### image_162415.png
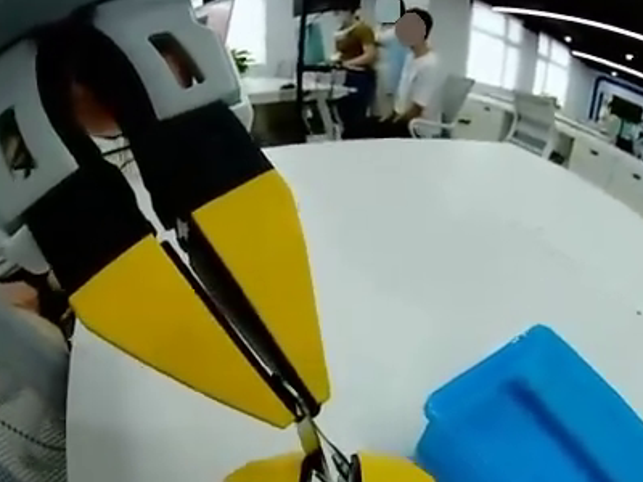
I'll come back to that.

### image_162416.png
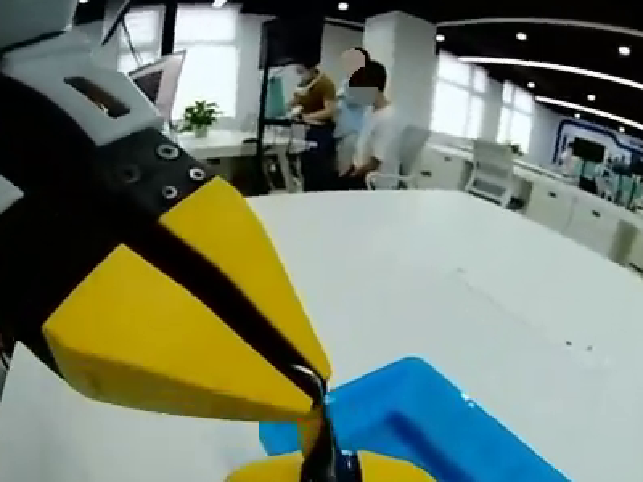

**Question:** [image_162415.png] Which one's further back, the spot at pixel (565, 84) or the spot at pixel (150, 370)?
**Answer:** The spot at pixel (565, 84)

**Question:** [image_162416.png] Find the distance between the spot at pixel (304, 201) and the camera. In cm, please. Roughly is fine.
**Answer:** 79 centimetres

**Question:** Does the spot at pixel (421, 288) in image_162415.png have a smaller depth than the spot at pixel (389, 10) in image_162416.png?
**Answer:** Yes

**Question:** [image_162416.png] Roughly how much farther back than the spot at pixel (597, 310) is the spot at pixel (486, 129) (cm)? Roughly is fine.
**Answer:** 449 centimetres

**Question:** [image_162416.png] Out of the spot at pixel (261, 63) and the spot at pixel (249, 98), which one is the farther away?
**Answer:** The spot at pixel (249, 98)

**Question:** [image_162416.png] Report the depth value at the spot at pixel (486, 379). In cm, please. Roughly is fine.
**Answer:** 27 centimetres

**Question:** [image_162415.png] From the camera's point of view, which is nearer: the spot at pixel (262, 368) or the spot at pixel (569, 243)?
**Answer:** The spot at pixel (262, 368)

